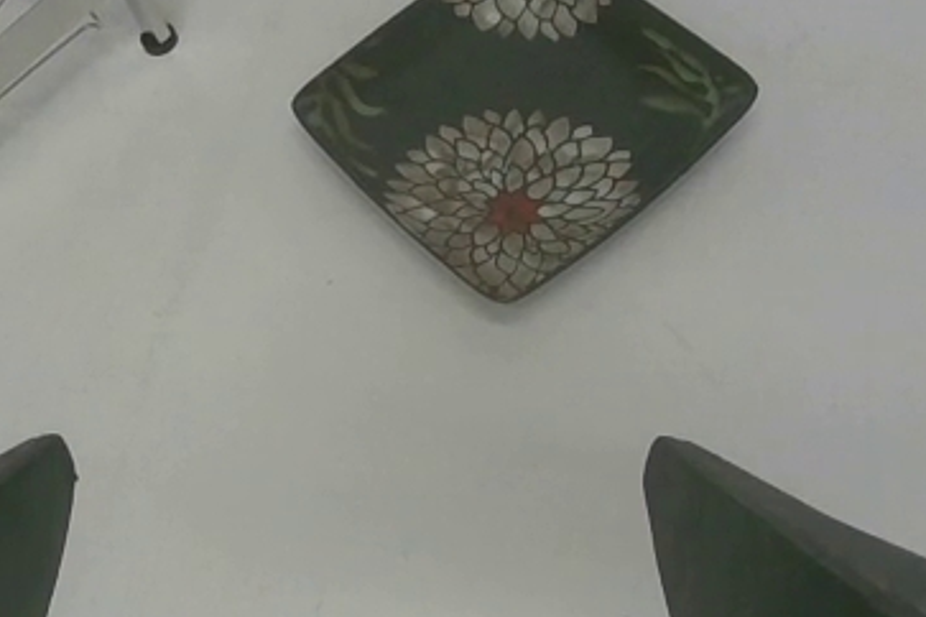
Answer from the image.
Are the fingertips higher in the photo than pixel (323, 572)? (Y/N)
Y
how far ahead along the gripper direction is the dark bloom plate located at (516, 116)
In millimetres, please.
around 376 mm
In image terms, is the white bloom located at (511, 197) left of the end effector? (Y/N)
N
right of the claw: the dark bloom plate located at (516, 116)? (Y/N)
Y
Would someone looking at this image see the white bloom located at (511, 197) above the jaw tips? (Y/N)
Y
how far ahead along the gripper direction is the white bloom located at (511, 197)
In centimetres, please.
around 32.3 cm
